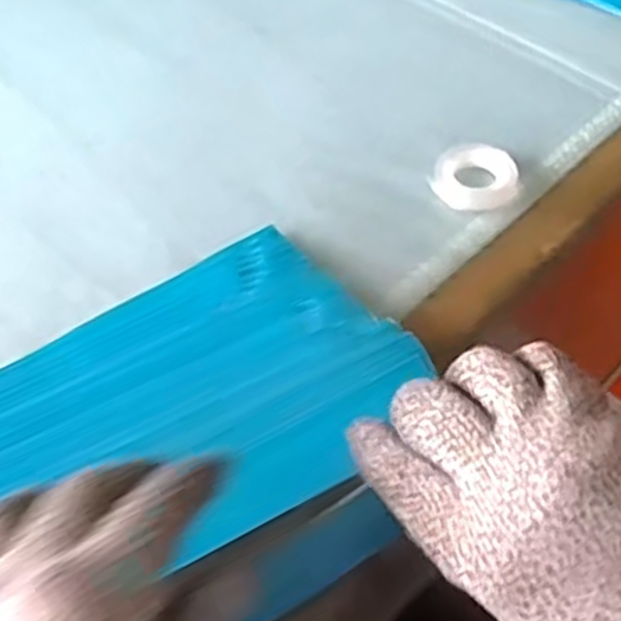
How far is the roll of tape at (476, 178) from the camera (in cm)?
46.3
